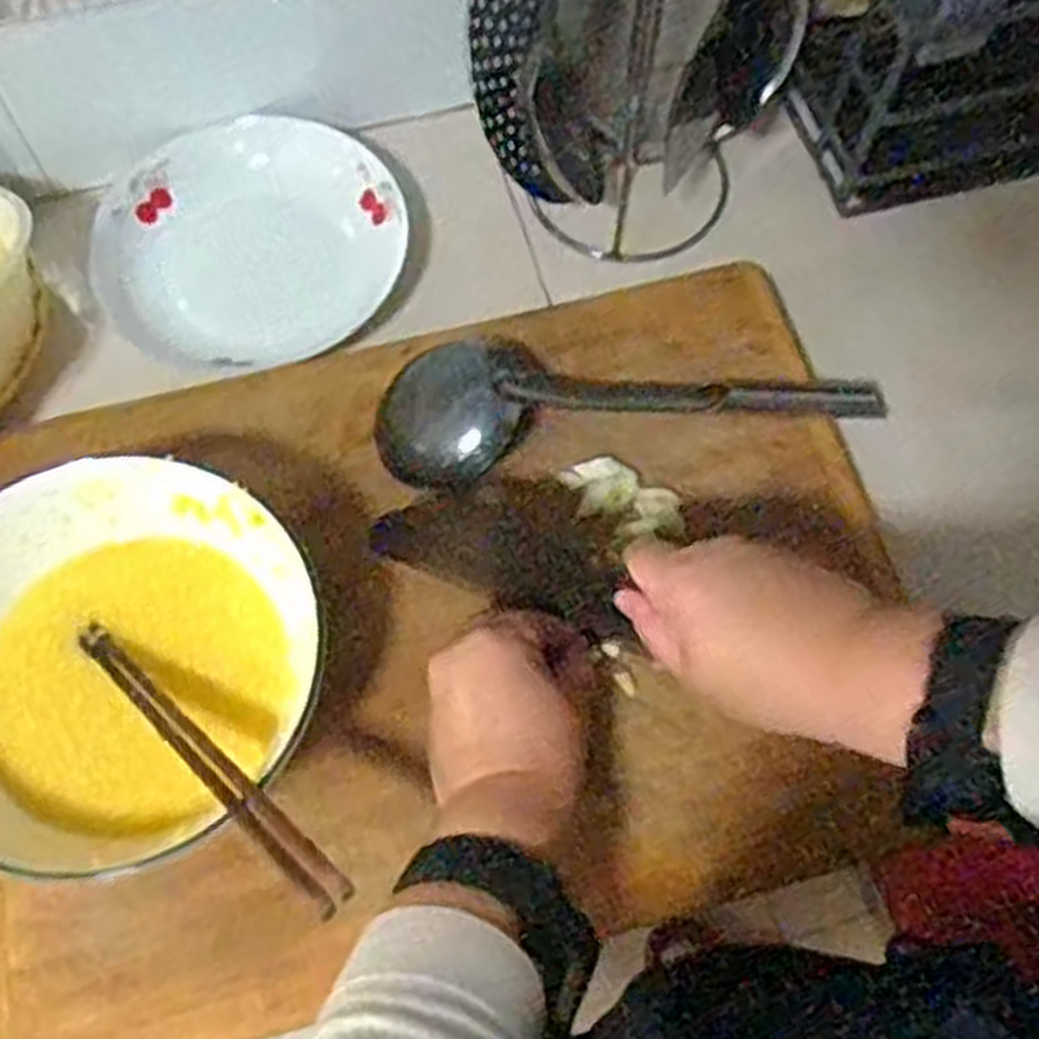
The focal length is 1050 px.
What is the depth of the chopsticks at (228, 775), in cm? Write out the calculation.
Endpoints: (86, 628), (338, 901)
Physical span ≈ 15.7 cm
Apparent span = √((338 - 86)² + (901 - 628)²) = 372 px
Depth = focal length × physical span / apparent span = 1050 × 15.7 / 372 = 44.3 cm
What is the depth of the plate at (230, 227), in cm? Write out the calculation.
Endpoints: (89, 241), (410, 241)
Physical span ≈ 19.0 cm
Apparent span = 410 - 89 = 321 px
Depth = focal length × physical span / apparent span = 1050 × 19.0 / 321 = 62.1 cm
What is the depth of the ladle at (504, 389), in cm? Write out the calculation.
Endpoints: (382, 463), (875, 383)
Physical span ≈ 27.2 cm
Apparent span = √((875 - 382)² + (463 - 383)²) = 499 px
Depth = focal length × physical span / apparent span = 1050 × 27.2 / 499 = 57.2 cm
